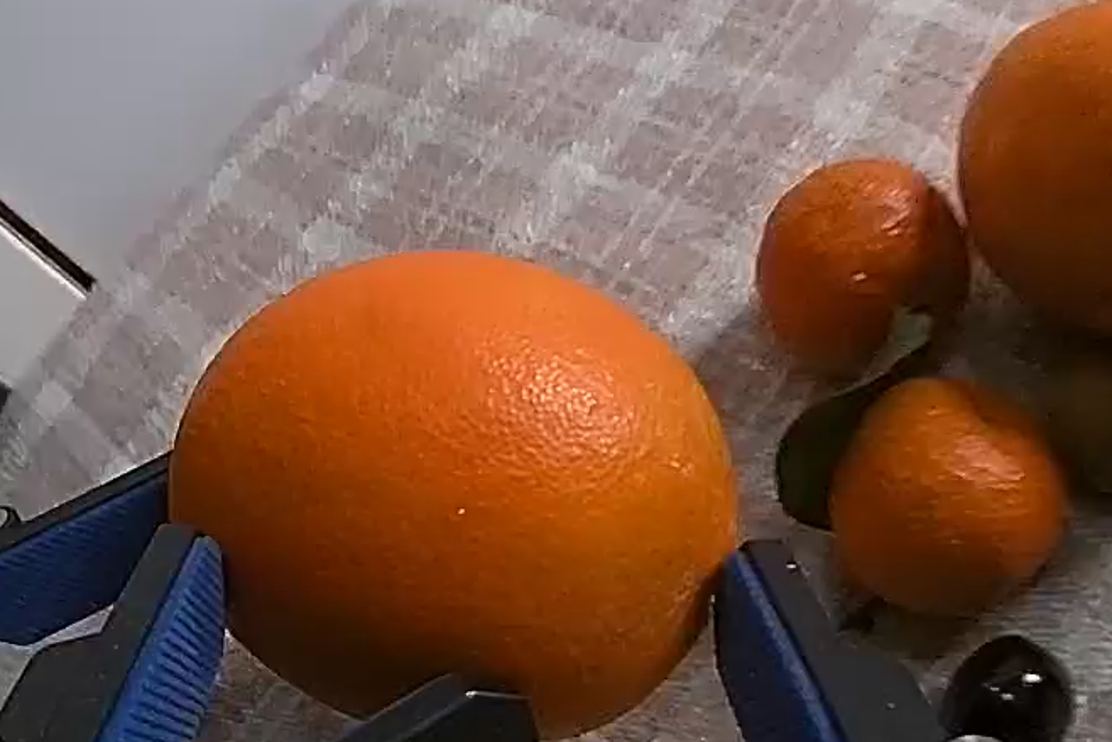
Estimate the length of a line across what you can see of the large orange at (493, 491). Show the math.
Actual span ~ 6.8 cm
Edges: (175, 455), (734, 520)
Span in the image = sqrt((734 - 175)**2 + (520 - 455)**2) = 563 px
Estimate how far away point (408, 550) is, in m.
0.11
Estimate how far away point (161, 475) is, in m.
0.16
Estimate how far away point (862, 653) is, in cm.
9.2
